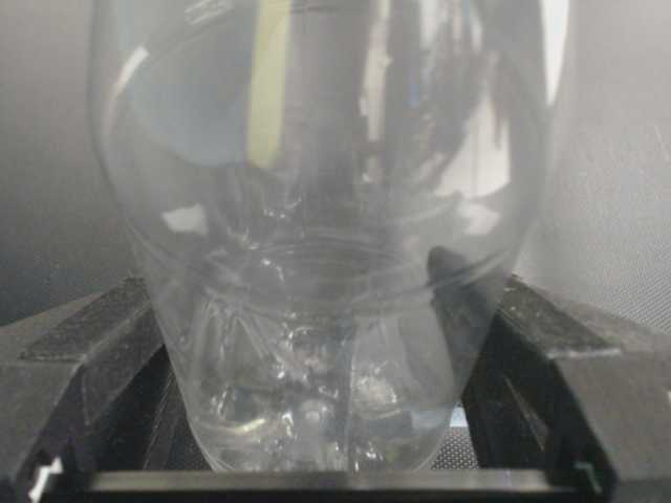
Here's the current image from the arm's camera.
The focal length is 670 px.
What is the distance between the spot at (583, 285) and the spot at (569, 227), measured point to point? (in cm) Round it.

2

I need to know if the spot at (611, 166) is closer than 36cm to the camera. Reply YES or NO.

YES

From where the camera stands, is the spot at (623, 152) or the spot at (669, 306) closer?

spot at (669, 306)

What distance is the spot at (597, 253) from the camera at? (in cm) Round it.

19

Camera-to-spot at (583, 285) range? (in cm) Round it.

19

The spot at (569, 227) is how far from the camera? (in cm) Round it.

20

